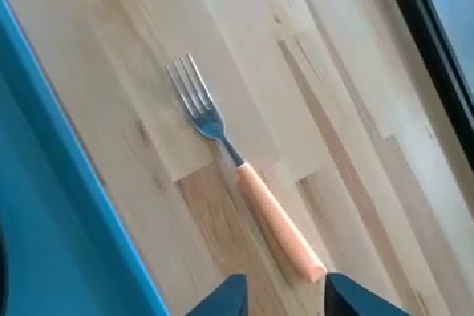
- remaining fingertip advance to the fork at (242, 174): 240 mm
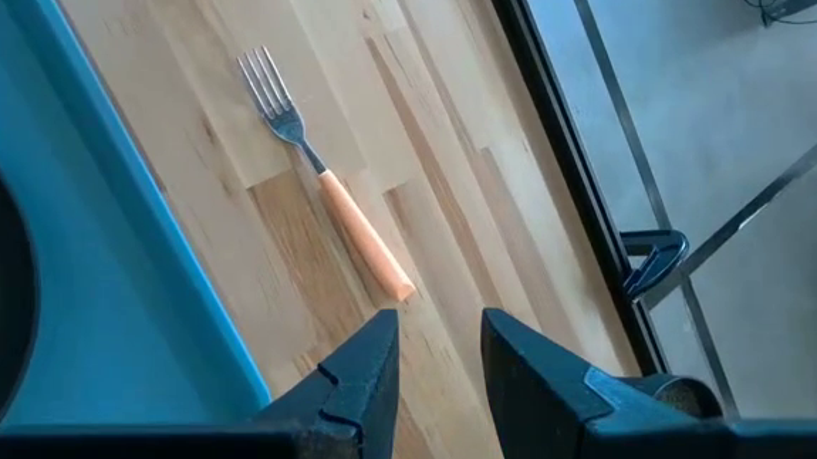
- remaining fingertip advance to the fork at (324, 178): 236 mm
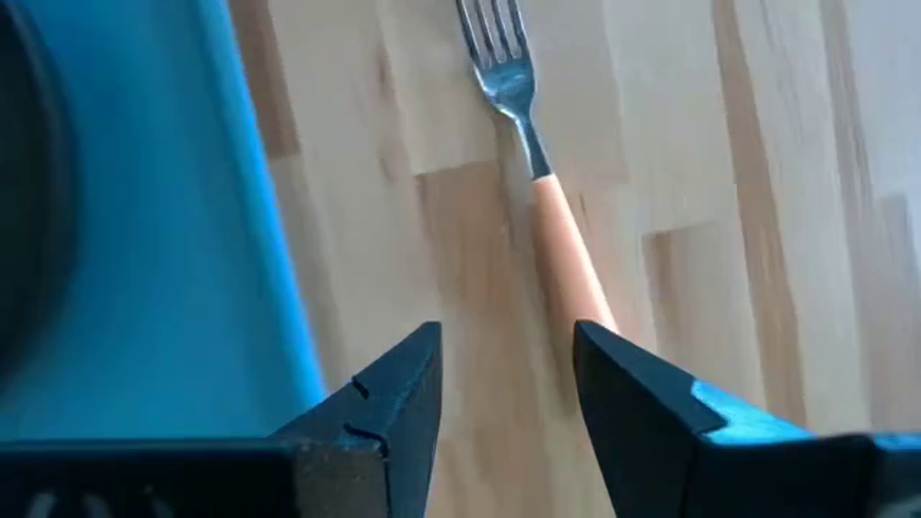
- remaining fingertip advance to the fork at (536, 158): 103 mm
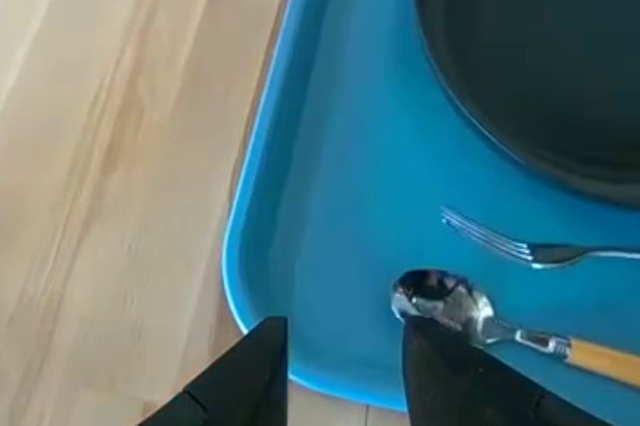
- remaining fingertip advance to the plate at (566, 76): 281 mm
